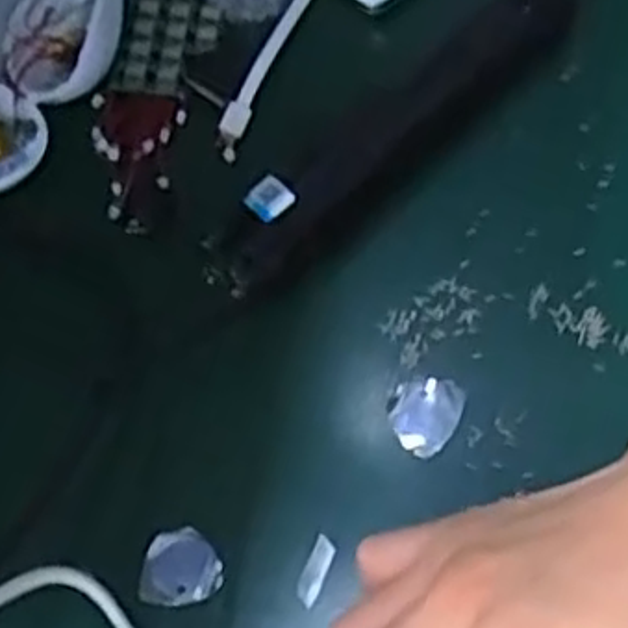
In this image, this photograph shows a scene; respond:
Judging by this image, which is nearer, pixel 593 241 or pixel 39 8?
pixel 593 241

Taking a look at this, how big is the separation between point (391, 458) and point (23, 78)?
23.3 centimetres

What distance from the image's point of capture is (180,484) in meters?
0.45

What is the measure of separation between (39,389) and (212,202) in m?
0.11

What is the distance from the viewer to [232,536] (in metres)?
0.43

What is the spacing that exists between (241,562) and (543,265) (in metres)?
0.18

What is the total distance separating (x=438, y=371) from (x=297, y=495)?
77 mm

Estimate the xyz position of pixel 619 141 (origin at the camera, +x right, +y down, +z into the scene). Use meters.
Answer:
(0.137, -0.077, 0.478)

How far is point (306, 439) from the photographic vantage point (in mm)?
442

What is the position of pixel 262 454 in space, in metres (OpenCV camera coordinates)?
(-0.020, 0.058, 0.443)

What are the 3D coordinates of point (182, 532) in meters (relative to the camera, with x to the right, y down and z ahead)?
(-0.051, 0.088, 0.436)

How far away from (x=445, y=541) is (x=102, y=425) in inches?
7.46

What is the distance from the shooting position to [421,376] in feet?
1.46

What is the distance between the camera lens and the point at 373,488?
1.420ft

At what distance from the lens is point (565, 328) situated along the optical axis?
44.7 centimetres

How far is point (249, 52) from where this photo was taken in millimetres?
515

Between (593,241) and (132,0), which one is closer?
(593,241)

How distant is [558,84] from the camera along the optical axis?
0.49 metres

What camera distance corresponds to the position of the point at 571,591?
0.953ft

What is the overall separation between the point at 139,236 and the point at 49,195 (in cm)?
4.4
